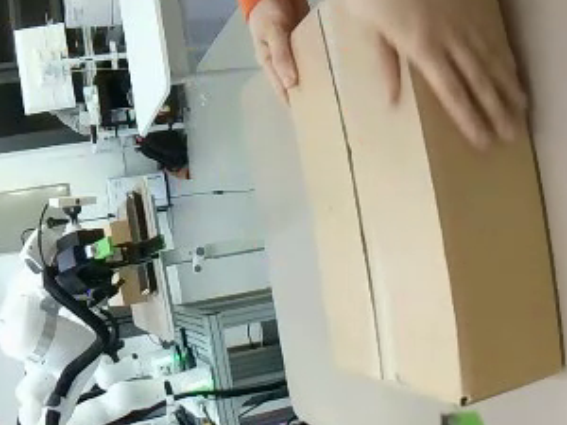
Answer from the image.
nearest to cam (the spot at pixel 36,0|the spot at pixel 471,14) = the spot at pixel 471,14
the spot at pixel 208,382 camera depth = 244.7 cm
camera depth of the spot at pixel 452,48 = 47.4 cm
measured depth of the spot at pixel 99,295 = 100.6 cm
the spot at pixel 411,50 vs the spot at pixel 290,274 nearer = the spot at pixel 411,50
d(the spot at pixel 36,0, the spot at pixel 290,274) = 594.4 cm
